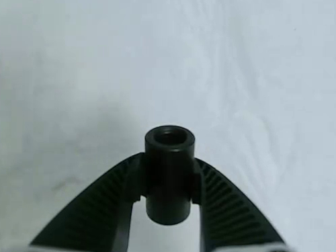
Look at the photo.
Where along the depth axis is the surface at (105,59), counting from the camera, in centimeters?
19.4 cm
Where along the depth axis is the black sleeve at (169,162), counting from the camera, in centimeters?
12.0 cm
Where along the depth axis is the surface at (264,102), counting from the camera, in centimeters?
18.1 cm
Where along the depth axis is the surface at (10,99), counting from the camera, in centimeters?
20.0 cm
